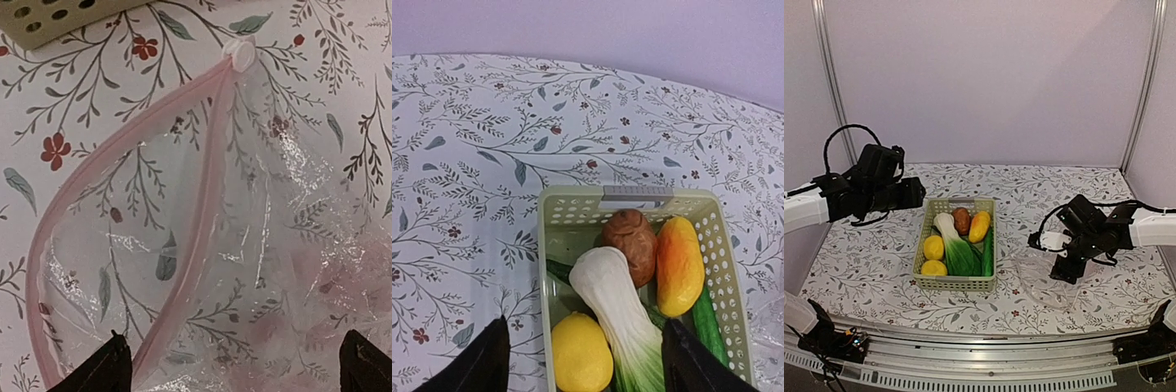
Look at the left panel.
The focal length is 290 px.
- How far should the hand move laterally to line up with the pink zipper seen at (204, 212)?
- left: 1.5 centimeters
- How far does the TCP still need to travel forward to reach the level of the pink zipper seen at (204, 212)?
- 7.1 centimeters
